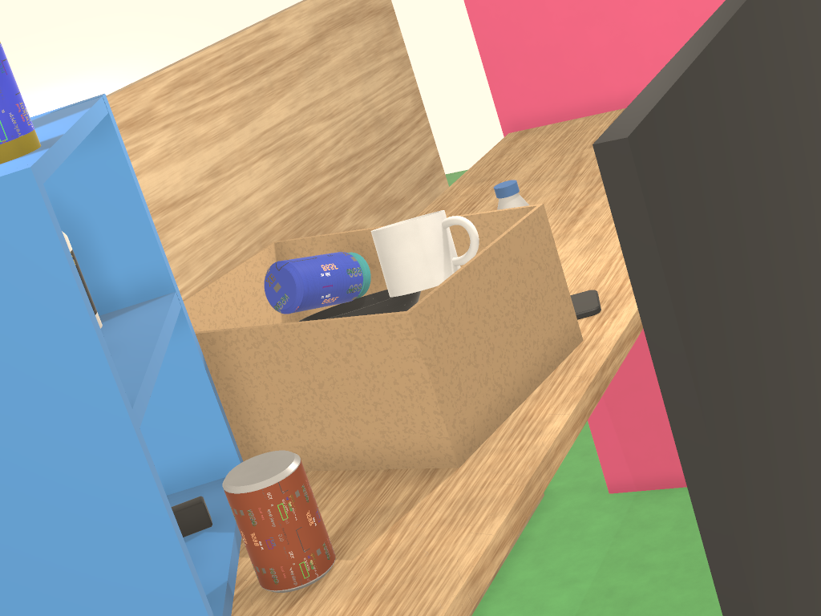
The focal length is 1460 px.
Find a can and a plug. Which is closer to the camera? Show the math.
Can: pixel (279, 521), depth ≈ 128.9 cm
Plug: pixel (192, 516), depth ≈ 145.1 cm
Compare the depths: 128.9 < 145.1
Closer to the camera: can
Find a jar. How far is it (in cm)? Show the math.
Position in the image: (316, 281)
Edges: (313, 256), (321, 307)
Apparent span = √((321 - 313)² + (307 - 256)²) = 52 px
Physical span ≈ 6.0 cm
Distance from the camera = focal length · physical span / apparent span = 1460 · 6.0 / 52 = 168.5 cm
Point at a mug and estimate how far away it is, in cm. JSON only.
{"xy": [421, 252], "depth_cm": 160.0}
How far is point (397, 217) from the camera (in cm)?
279.4
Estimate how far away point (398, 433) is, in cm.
147.7
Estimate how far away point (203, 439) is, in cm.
156.3
